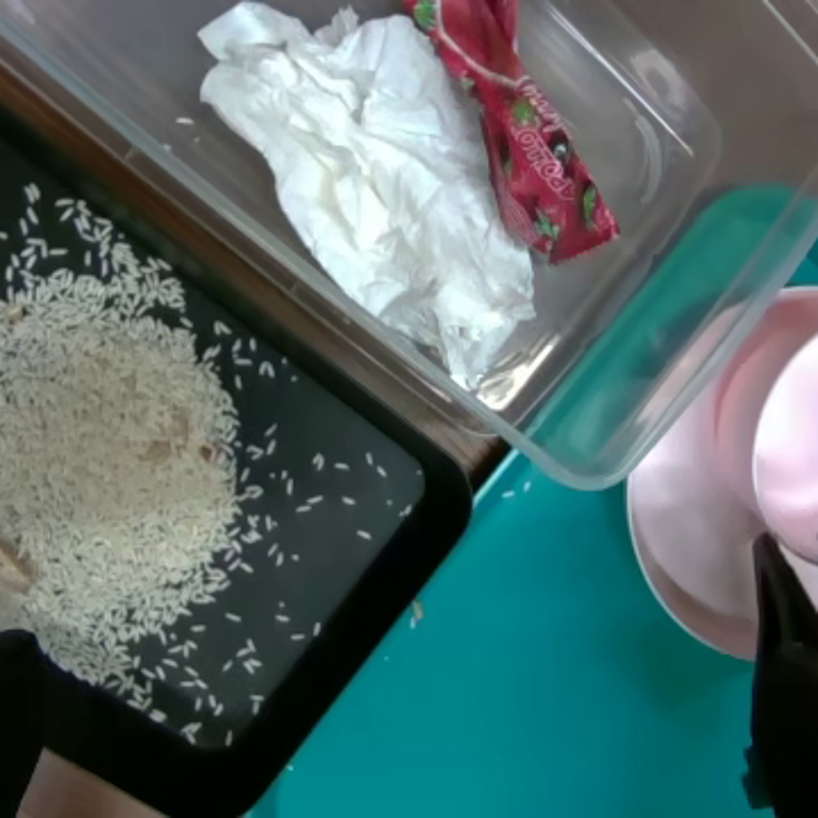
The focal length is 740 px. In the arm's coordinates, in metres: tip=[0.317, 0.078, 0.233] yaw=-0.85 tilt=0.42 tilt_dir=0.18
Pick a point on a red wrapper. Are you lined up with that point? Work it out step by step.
Red wrapper: pixel (551, 203)
Going straight down, the gripper lands at: (283, 434)
Offset right in the picture ≈ 0.101 m
Offset up in the picture ≈ 0.097 m
Picture right, in the arm's axes = (cos(yaw), sin(yaw)) = (cos(-0.85), sin(-0.85)) = (0.660, -0.751)
Picture up, in the arm's axes = (-sin(yaw), cos(yaw)) = (0.751, 0.660)
Move = offset right × picture right + offset up × picture up = 0.101 × (0.660, -0.751) + 0.097 × (0.751, 0.660) = (0.140, -0.012) m
Target = tip + move = (0.317, 0.078) + (0.140, -0.012) = (0.457, 0.066) m
Distance to move = √(0.140² + (-0.012)²) = 0.141 m
Lined up (within 0.02 m)? 0.141 ≥ 0.02, so no
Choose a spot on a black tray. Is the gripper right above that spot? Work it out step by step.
Black tray: pixel (207, 780)
Going straight down, the gripper lands at: (283, 434)
Offset right in the picture ≈ -0.035 m
Offset up in the picture ≈ -0.155 m
Picture right, in the arm's axes = (cos(yaw), sin(yaw)) = (cos(-0.85), sin(-0.85)) = (0.660, -0.751)
Picture up, in the arm's axes = (-sin(yaw), cos(yaw)) = (0.751, 0.660)
Move = offset right × picture right + offset up × picture up = -0.035 × (0.660, -0.751) + (-0.155) × (0.751, 0.660) = (-0.140, -0.076) m
Target = tip + move = (0.317, 0.078) + (-0.140, -0.076) = (0.177, 0.002) m
Distance to move = √((-0.140)² + (-0.076)²) = 0.159 m
Lined up (within 0.02 m)? 0.159 ≥ 0.02, so no
